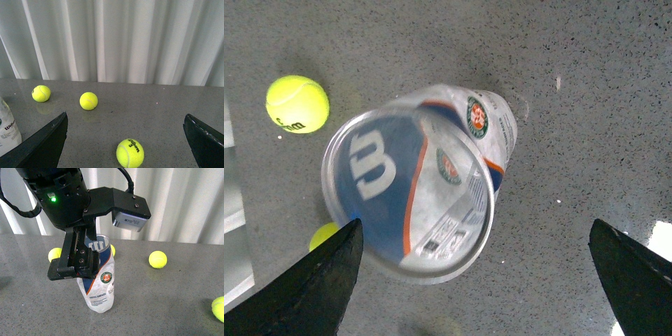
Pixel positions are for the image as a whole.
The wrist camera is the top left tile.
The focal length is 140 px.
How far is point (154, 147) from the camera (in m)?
0.397
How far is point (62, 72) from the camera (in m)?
0.752
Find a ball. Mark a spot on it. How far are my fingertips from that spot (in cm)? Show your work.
Where the fingertips would meet: at (123, 117), depth ≈ 10.0 cm
Ball: at (130, 153), depth ≈ 31.4 cm
Forward = object depth − fingertip depth = 31.4 − 10.0 = 21.4 cm
Right of the fingertips ≈ 3.3 cm
Down from the fingertips ≈ 13.0 cm
Straight-line distance = √(forward² + right² + down²) = √(21.4² + 3.3² + 13.0²) = 25.3 cm
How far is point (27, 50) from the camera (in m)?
0.687
